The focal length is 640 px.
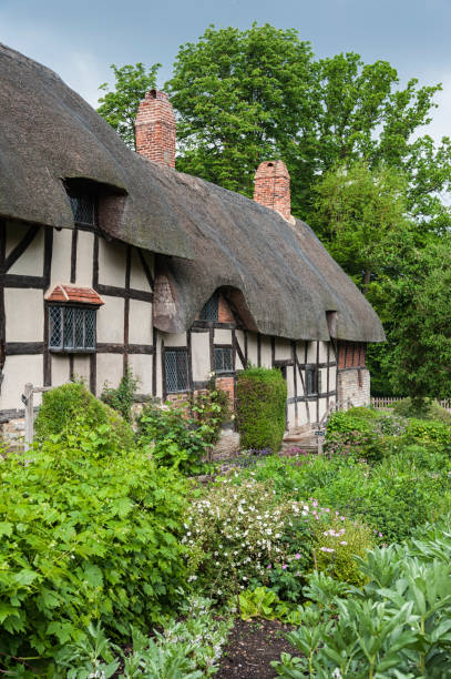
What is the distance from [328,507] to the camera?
6410 millimetres

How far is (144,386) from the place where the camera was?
10570 millimetres

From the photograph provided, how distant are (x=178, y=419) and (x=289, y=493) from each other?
4.05 m

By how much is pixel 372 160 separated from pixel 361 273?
211 inches

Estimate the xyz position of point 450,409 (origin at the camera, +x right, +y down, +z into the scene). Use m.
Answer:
(9.46, 2.96, 27.06)

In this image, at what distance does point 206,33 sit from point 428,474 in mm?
23017

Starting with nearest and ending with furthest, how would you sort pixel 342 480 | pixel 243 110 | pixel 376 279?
pixel 342 480
pixel 243 110
pixel 376 279

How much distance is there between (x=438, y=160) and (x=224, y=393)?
2181 centimetres

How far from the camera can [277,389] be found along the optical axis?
13.7m

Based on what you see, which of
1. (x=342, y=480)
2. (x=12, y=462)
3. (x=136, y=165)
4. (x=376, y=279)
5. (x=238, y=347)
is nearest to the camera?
(x=12, y=462)

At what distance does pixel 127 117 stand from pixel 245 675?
23.7 m

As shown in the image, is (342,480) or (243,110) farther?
(243,110)

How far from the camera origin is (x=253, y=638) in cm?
438

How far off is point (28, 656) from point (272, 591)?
2.28 meters

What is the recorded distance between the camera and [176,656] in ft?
10.7

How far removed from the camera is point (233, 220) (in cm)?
1572

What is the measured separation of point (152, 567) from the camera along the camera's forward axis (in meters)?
4.00

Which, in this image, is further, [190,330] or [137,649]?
[190,330]

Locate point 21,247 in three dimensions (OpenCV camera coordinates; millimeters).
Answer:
(-2641, -1184, 8336)

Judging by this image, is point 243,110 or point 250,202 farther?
point 243,110

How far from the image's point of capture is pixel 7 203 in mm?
7422

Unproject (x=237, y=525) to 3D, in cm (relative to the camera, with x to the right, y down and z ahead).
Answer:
(10, 156, 540)

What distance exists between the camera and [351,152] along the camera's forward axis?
29.0 m
